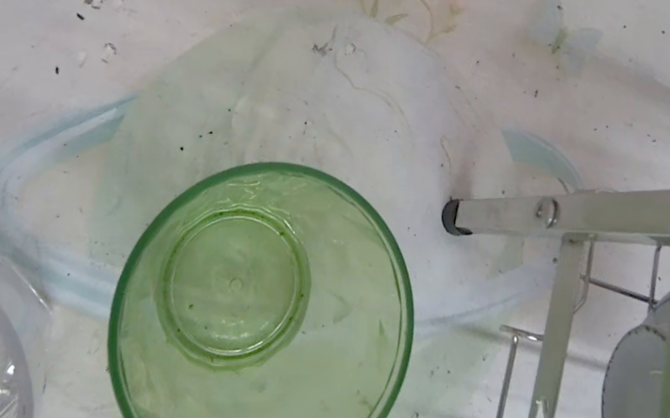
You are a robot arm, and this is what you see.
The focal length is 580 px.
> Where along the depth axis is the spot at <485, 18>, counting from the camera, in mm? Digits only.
286
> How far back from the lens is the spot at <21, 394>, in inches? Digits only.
8.9
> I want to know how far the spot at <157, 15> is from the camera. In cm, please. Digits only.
24.3
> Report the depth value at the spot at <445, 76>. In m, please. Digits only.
0.280
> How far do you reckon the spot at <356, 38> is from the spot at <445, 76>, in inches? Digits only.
1.9
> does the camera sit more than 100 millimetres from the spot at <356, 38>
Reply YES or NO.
YES
